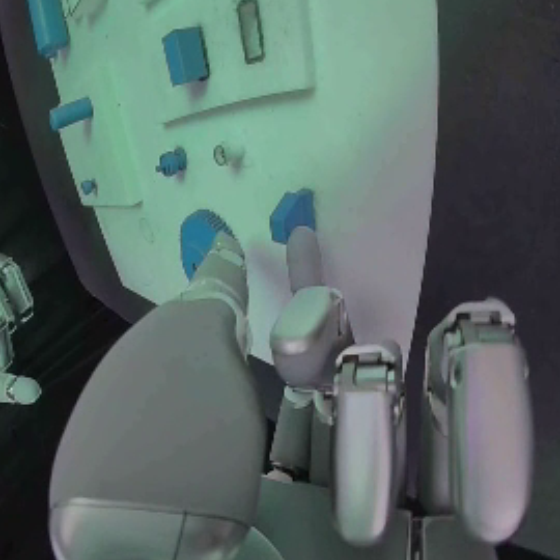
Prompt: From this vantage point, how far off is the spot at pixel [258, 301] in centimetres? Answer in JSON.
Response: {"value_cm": 22}

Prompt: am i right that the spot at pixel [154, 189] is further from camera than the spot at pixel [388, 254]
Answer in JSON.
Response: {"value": true}

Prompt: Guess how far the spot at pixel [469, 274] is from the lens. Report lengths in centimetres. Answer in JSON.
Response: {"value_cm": 12}

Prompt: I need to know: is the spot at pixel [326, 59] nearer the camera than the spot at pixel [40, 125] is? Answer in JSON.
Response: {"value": true}

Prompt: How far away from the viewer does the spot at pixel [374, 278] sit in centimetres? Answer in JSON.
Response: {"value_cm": 16}

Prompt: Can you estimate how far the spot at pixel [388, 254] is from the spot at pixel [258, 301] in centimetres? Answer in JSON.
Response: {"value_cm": 11}

